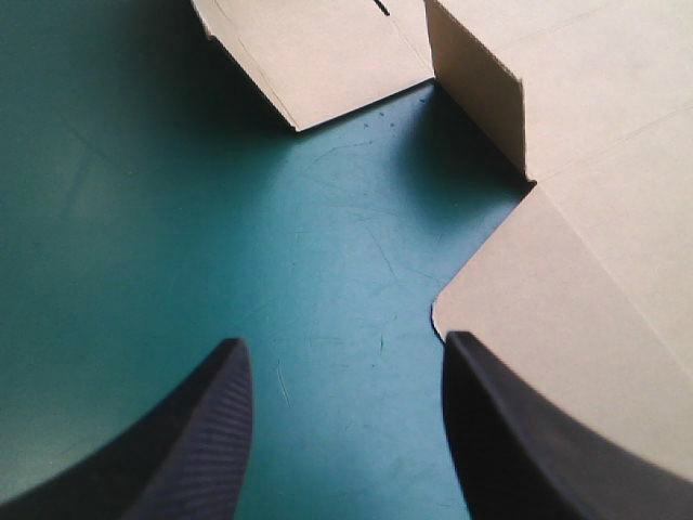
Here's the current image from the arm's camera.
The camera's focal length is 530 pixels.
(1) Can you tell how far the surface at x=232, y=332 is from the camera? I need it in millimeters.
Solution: around 278 mm
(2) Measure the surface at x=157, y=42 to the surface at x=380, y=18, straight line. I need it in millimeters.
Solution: around 151 mm
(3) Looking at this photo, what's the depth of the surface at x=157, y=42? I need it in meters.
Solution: around 0.353 m
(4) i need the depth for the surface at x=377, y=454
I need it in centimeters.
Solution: around 25.8 cm
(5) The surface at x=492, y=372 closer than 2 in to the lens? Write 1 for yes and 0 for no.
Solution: 0
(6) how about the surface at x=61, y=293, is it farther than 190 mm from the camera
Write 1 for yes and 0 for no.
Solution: 1
